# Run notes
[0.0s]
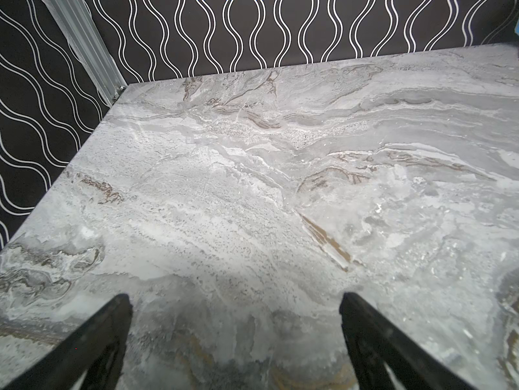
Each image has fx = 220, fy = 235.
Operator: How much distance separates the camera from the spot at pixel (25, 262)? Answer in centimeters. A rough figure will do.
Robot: 17 cm
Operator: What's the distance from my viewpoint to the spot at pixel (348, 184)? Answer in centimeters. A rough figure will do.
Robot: 20 cm
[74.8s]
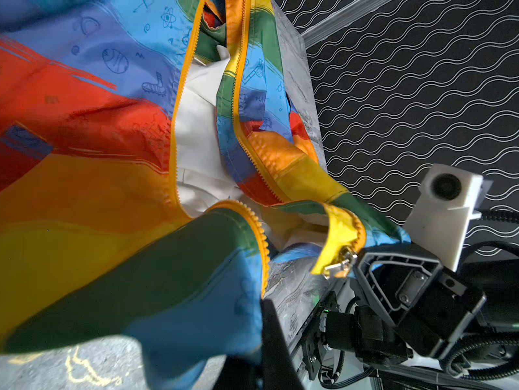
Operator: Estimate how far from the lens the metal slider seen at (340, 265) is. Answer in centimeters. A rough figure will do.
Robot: 16 cm
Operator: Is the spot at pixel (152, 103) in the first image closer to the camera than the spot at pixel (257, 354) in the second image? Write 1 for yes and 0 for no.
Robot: 0
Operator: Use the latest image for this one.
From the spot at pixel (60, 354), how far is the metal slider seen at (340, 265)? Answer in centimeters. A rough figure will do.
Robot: 20 cm
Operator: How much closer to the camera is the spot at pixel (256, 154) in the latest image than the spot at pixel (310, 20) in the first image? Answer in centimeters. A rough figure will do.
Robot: 11 cm
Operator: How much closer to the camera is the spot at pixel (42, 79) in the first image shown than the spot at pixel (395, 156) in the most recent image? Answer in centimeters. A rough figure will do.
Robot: 34 cm
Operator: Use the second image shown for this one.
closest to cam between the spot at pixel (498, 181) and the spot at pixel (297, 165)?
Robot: The spot at pixel (297, 165)
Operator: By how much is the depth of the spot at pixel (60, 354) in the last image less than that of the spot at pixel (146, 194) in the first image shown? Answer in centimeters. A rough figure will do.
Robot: 6 cm
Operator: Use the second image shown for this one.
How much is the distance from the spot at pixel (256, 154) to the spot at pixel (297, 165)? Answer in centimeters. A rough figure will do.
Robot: 5 cm
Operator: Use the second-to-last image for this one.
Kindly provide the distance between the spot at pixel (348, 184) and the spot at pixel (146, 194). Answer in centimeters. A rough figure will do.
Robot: 20 cm
